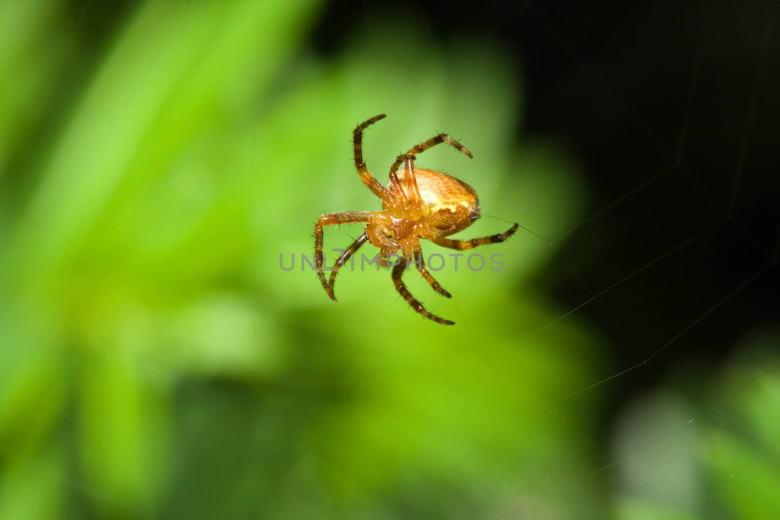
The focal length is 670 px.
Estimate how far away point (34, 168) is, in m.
0.037
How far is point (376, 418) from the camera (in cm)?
3.7
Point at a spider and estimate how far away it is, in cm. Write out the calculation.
Position in the image: (408, 217)
Edge pixels: (321, 280), (472, 156)
Apparent size = √((472 − 321)² + (280 − 156)²) = 195 px
True size ≈ 1.2 cm
Distance = focal length × true size ÷ apparent size = 670 × 1.2 ÷ 195 = 4.1 cm
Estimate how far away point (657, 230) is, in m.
0.044
